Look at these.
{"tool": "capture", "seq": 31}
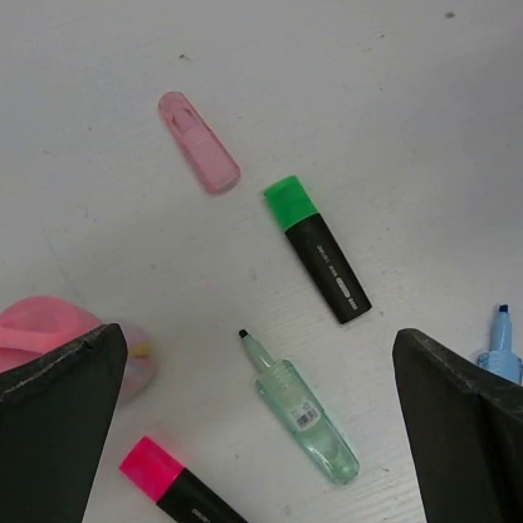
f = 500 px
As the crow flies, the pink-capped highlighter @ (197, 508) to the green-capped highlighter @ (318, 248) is 177 millimeters.
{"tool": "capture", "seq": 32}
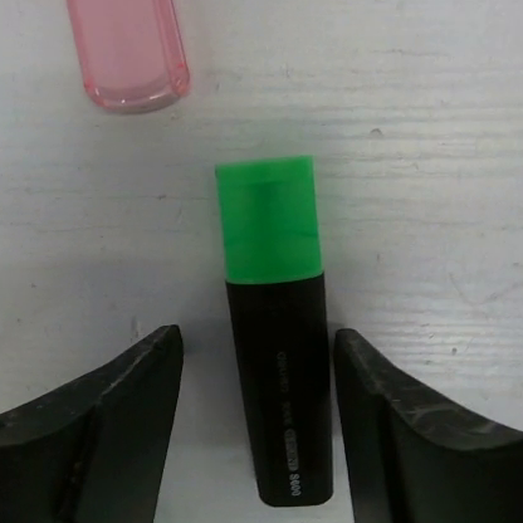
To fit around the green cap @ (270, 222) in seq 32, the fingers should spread 25 millimeters.
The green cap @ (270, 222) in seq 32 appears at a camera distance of 130 millimeters.
